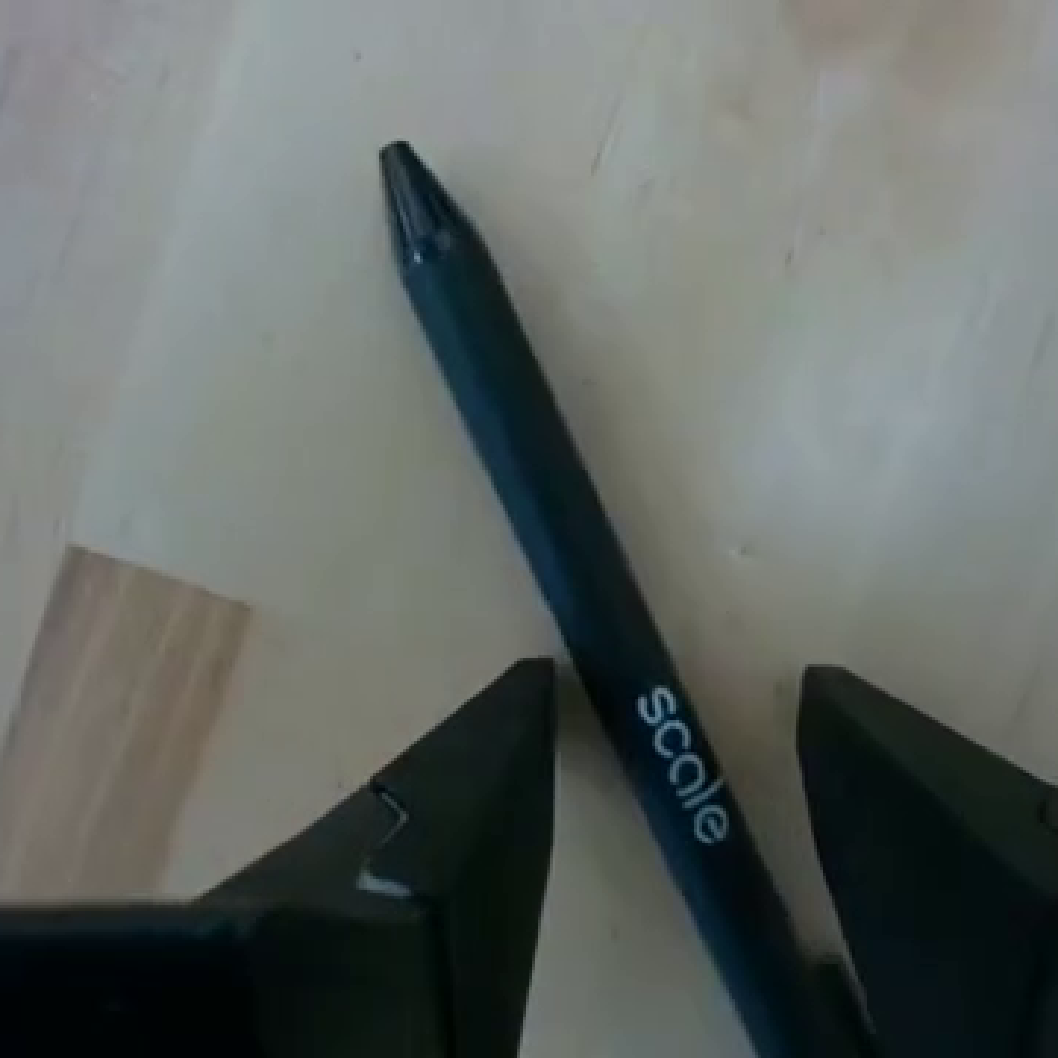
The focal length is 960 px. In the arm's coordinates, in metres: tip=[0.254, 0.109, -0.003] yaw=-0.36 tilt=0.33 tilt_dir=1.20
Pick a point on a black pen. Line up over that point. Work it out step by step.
Black pen: at (571, 589)
Spot straight below the gripper: (681, 704)
Offset right in the picture: about -0.013 m
Offset up in the picture: about 0.013 m
Picture right, in the arm's axes = (cos(yaw), sin(yaw)) = (cos(-0.36), sin(-0.36)) = (0.936, -0.352)
Picture up, in the arm's axes = (-sin(yaw), cos(yaw)) = (0.352, 0.936)
Move = offset right * picture right + offset up * picture up = -0.013 * (0.936, -0.352) + 0.013 * (0.352, 0.936) = (-0.008, 0.017) m
New position = tip + move = (0.254, 0.109) + (-0.008, 0.017) = (0.246, 0.126) m
Distance to move = sqrt((-0.008)^2 + 0.017^2) = 0.019 m
Lined up to begin with (within 0.02 m)? 0.019 < 0.02, so yes
